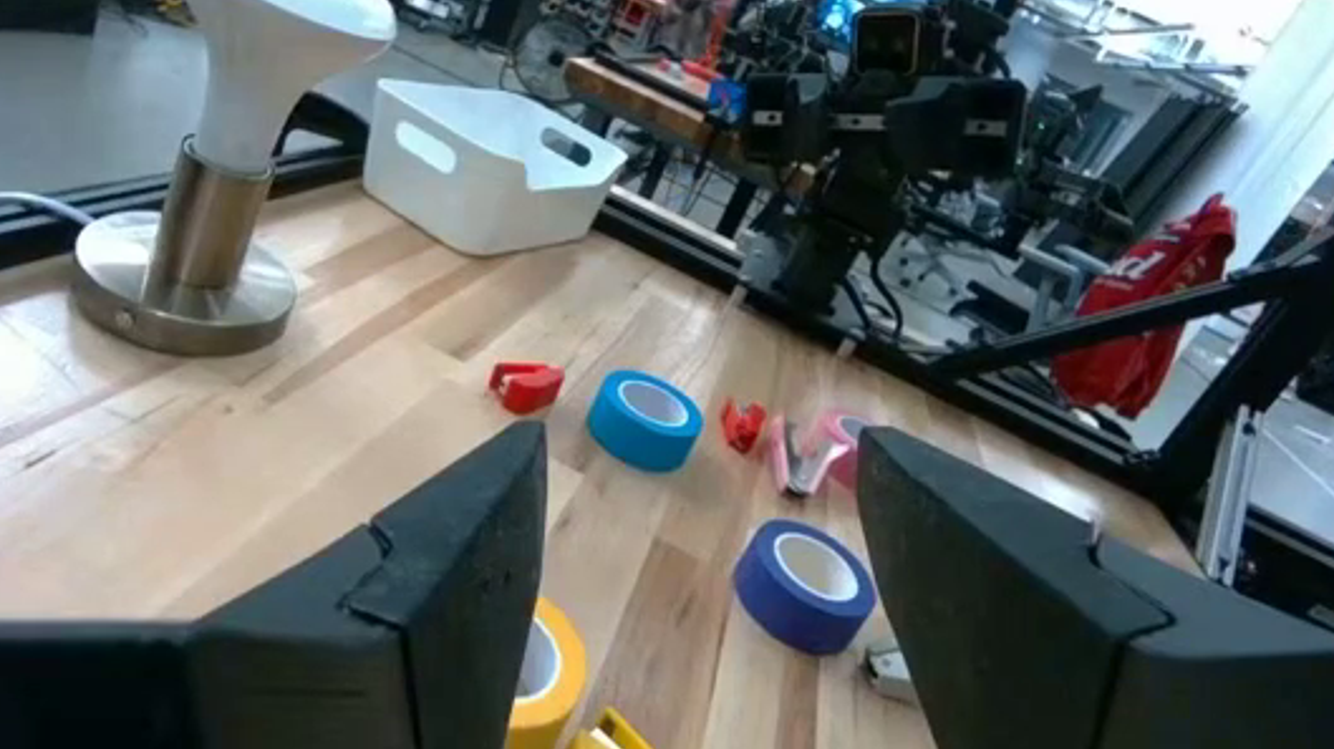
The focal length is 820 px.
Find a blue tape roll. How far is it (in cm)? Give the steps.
Pixel: (803, 578)
Endpoints: (744, 551), (860, 623)
Apparent span = sqrt((860 - 744)^2 + (623 - 551)^2) = 137 px
True span: about 6.0 cm
Depth = focal length * true span / apparent span = 820 * 6.0 / 137 = 35.9 cm
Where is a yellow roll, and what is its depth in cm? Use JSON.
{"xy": [556, 651], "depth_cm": 28.0}
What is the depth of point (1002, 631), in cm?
7.3
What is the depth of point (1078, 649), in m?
0.062
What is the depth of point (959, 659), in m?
0.080
